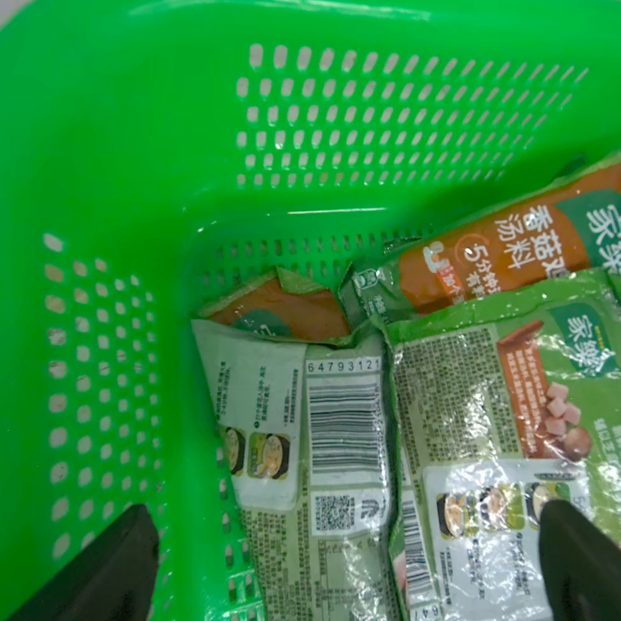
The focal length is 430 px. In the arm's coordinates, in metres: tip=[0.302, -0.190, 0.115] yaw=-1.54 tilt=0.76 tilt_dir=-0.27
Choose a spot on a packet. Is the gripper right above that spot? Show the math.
Packet: pixel (299, 406)
Spot straight below the gripper: (297, 475)
Gap right in the picture ≈ -0.001 m
Gap up in the picture ≈ 0.023 m
Picture right, in the arm's axes = (cos(yaw), sin(yaw)) = (cos(-1.54), sin(-1.54)) = (0.031, -1.000)
Picture up, in the arm's axes = (-sin(yaw), cos(yaw)) = (1.000, 0.031)
Move = gap right × picture right + gap up × picture up = -0.001 × (0.031, -1.000) + 0.023 × (1.000, 0.031) = (0.023, 0.002) m
New position = tip + move = (0.302, -0.190) + (0.023, 0.002) = (0.325, -0.188) m
Length of the move = √(0.023² + 0.002²) = 0.023 m
Lined up (within 0.02 m)? 0.023 ≥ 0.02, so no
